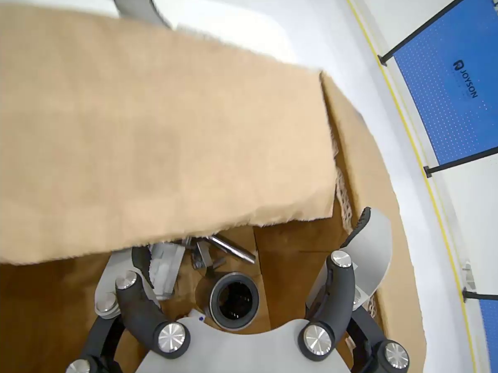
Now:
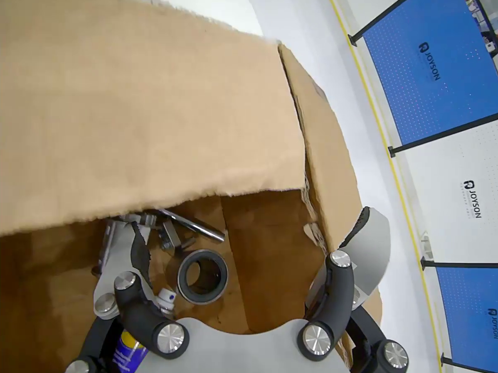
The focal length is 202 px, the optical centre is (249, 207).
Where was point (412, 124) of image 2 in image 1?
[449, 143]
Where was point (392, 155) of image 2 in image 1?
[428, 175]
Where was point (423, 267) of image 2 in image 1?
[465, 299]
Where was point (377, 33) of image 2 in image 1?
[408, 53]
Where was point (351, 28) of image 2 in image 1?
[381, 49]
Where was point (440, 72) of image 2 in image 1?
[477, 89]
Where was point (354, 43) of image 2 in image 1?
[384, 63]
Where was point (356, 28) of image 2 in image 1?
[386, 48]
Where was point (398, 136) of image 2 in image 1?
[434, 156]
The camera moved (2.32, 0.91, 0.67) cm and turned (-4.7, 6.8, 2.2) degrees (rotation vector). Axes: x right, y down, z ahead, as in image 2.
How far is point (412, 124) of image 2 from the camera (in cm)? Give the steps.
Same point in image 1: (449, 143)
Lens distortion: too large to triangulate
Depth by eye ≈ 202.4 cm
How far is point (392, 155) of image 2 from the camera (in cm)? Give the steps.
Same point in image 1: (428, 175)
Lens distortion: too large to triangulate
Depth by eye ≈ 220.6 cm
